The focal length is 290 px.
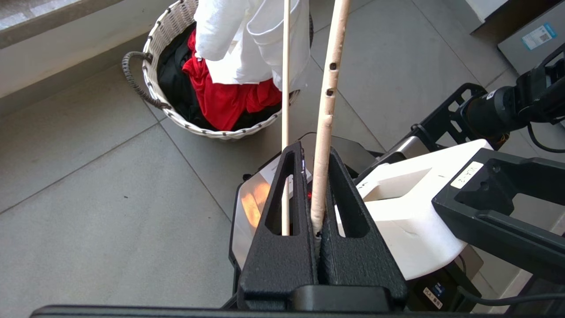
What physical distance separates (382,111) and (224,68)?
73.6 centimetres

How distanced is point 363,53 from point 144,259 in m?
1.106

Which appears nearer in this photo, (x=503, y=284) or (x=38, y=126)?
(x=38, y=126)

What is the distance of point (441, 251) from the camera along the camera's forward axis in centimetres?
27.6

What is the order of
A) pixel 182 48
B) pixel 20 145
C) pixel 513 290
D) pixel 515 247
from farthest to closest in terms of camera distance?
1. pixel 513 290
2. pixel 20 145
3. pixel 182 48
4. pixel 515 247

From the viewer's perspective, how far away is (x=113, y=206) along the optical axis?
2.799 feet

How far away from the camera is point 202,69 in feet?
2.155

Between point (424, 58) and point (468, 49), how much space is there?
25.3 centimetres

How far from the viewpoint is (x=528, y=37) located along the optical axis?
1206 mm

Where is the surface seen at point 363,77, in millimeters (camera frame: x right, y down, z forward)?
(328, -349, 1167)

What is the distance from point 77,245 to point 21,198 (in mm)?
212

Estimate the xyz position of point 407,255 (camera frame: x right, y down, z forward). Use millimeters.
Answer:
(137, 102, 314)

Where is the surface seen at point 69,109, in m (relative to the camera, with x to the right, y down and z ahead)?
(-0.673, -0.167, 0.896)

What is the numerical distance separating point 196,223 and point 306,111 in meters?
0.552

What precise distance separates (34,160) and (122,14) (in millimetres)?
501

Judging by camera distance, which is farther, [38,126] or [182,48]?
[38,126]

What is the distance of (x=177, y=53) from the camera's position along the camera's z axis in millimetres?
695

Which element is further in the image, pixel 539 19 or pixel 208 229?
pixel 539 19

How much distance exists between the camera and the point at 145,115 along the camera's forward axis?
3.078ft

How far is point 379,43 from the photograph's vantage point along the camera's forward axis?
122.5 centimetres

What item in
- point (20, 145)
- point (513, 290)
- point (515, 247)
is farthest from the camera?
point (513, 290)

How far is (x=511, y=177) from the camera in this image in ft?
0.908

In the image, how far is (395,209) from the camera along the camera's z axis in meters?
0.315
